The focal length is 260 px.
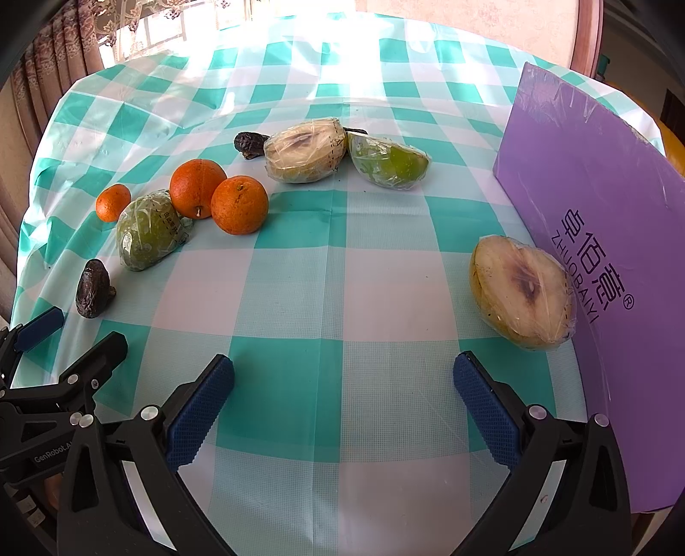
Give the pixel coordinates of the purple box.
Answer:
(600, 223)

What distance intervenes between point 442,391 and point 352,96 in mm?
420

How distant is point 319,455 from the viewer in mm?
92

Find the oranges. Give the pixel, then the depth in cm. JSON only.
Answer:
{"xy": [239, 205], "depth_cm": 13.8}

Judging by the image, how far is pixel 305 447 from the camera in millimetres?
94

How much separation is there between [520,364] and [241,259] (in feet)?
0.55

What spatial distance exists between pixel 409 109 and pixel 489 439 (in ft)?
1.26

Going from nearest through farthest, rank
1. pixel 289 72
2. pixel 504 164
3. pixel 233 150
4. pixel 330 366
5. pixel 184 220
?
pixel 330 366 < pixel 184 220 < pixel 504 164 < pixel 233 150 < pixel 289 72

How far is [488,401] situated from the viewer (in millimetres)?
75

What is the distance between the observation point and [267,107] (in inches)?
12.85

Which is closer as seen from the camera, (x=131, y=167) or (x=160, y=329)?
(x=160, y=329)

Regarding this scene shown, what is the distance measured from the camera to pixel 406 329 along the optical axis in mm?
124

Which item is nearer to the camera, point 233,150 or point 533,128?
point 533,128

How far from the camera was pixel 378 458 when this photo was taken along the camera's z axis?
9.1cm

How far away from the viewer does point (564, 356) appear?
11.0 cm

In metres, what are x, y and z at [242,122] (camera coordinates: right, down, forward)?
(-0.140, -0.222, 0.294)

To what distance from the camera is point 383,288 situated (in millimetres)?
138

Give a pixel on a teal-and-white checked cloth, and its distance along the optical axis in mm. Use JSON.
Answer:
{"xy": [334, 278], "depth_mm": 141}

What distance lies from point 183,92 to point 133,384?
47.0cm

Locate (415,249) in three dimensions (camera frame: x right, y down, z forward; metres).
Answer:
(0.043, -0.021, 0.153)
